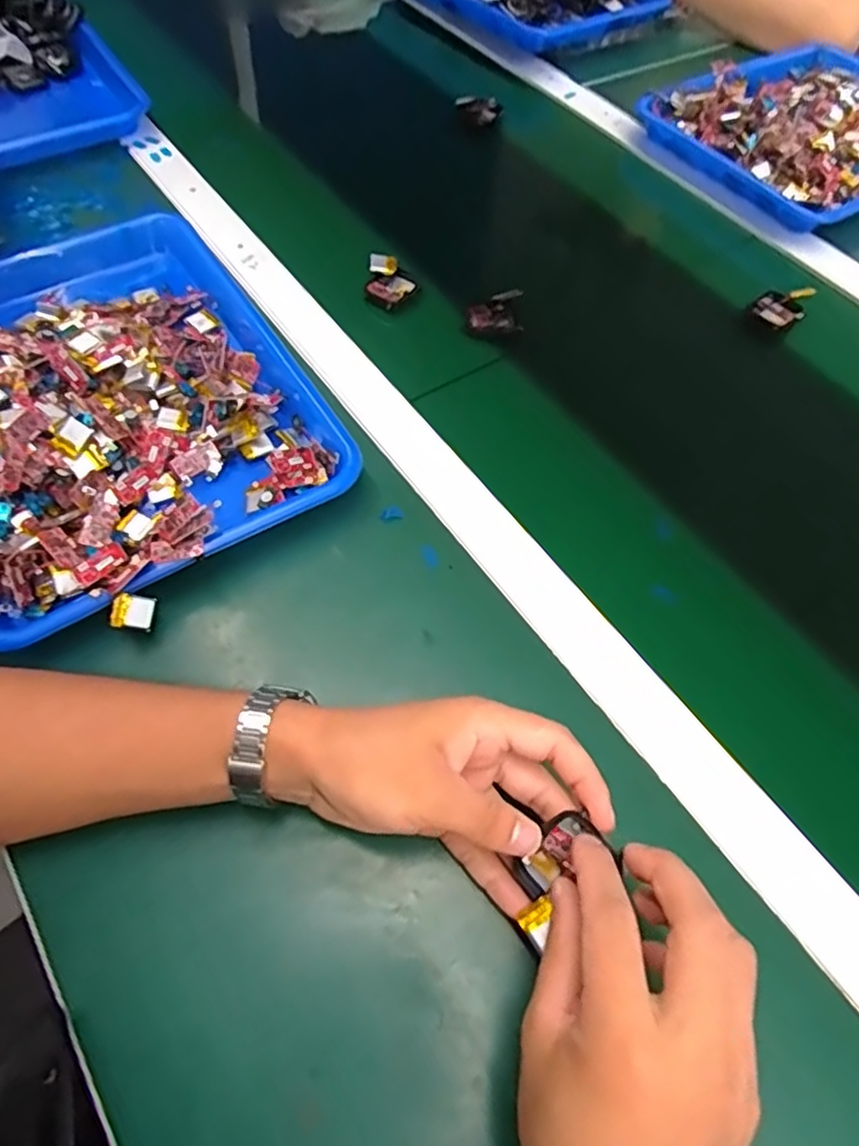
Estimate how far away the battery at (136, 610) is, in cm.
37.4
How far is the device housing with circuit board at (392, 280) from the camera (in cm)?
54.7
